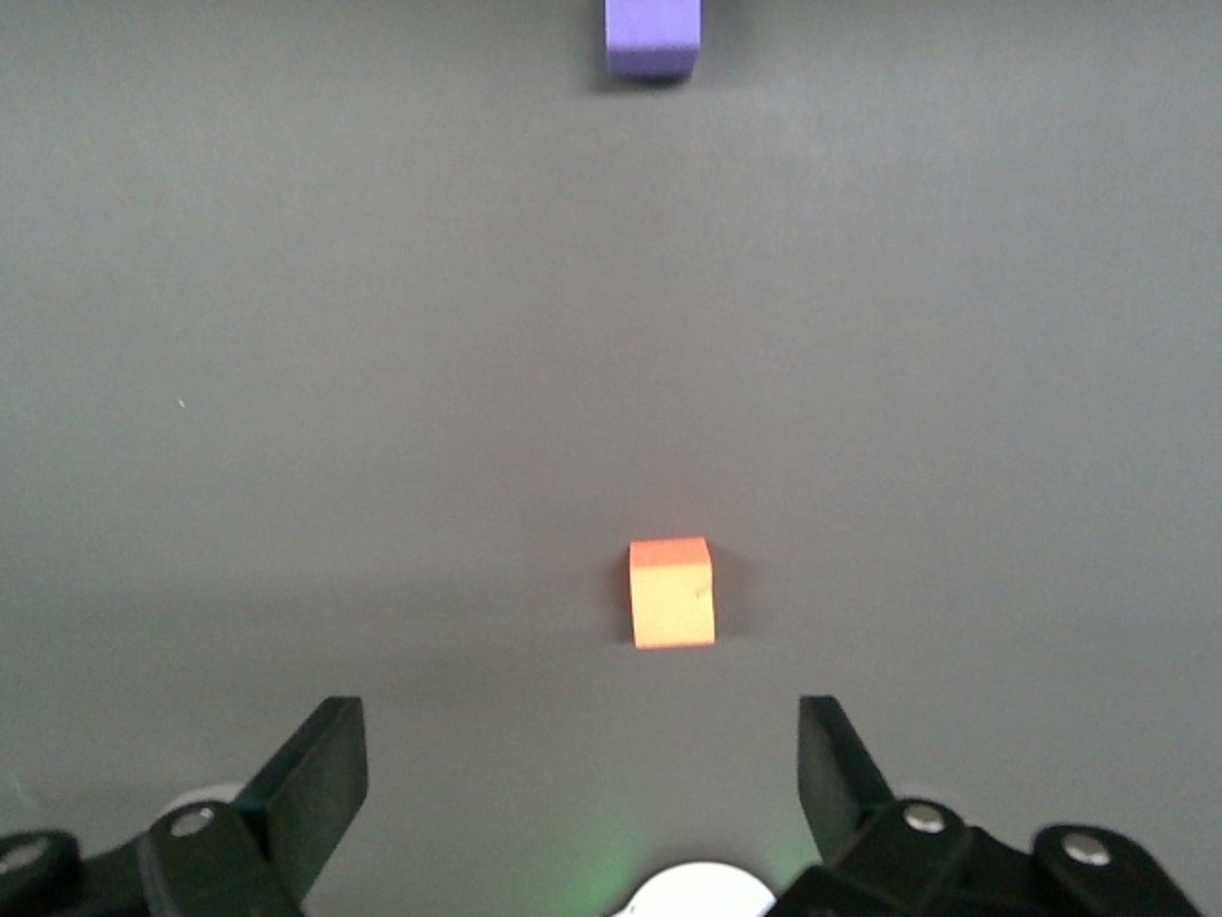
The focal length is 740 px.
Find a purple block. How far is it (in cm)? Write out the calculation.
Position in the image: (652, 39)
Endpoints: (604, 41), (699, 41)
Apparent size = 699 - 604 = 95 px
Physical size ≈ 6.4 cm
Distance from the camera = focal length · physical size / apparent size = 740 · 6.4 / 95 = 49.9 cm
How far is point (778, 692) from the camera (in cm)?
62.8
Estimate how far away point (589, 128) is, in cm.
55.0
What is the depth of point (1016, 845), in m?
0.647
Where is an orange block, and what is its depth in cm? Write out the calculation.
Position in the image: (671, 595)
Endpoints: (669, 540), (674, 647)
Apparent size = √((674 - 669)² + (647 - 540)²) = 107 px
Physical size ≈ 8.5 cm
Distance from the camera = focal length · physical size / apparent size = 740 · 8.5 / 107 = 58.8 cm
